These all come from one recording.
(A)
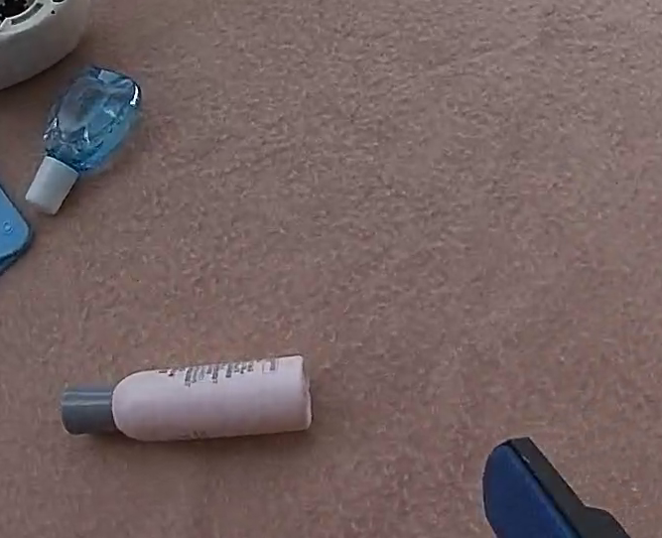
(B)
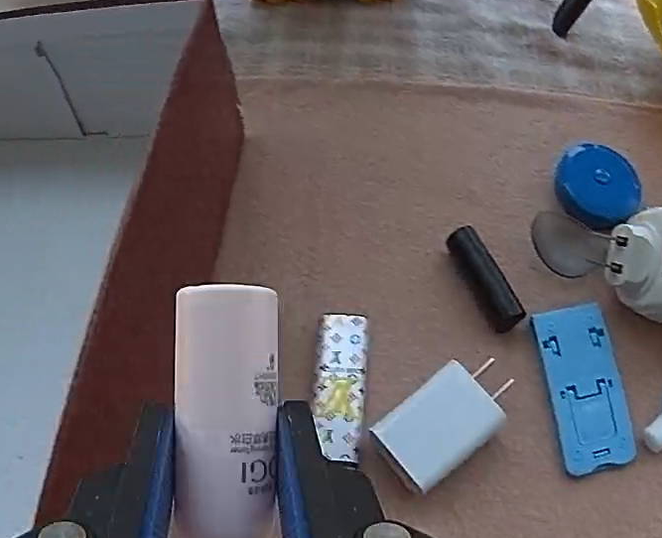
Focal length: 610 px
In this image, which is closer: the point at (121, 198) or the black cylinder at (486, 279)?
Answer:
The black cylinder at (486, 279)
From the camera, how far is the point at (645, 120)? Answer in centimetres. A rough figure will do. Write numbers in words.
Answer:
Thirty-five centimetres
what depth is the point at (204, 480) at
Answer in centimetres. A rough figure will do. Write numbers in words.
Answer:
Eleven centimetres
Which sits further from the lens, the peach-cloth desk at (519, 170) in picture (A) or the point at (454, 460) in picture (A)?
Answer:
The peach-cloth desk at (519, 170) in picture (A)
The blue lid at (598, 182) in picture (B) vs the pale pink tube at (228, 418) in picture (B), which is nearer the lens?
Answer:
The pale pink tube
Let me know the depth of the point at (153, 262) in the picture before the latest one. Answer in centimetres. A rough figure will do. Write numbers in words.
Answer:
Nineteen centimetres
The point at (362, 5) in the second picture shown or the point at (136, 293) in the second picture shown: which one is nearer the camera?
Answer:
The point at (136, 293) in the second picture shown
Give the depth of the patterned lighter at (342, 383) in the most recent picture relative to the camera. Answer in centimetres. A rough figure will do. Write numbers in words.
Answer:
Twenty-six centimetres
